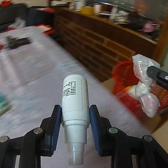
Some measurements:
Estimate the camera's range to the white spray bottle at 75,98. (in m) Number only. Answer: 0.117
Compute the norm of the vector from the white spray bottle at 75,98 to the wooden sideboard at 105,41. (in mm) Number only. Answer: 697
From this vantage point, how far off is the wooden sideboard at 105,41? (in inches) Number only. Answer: 28.8
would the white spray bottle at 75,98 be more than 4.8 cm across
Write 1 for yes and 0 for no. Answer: 0
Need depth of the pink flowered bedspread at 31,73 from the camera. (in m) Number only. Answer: 0.349
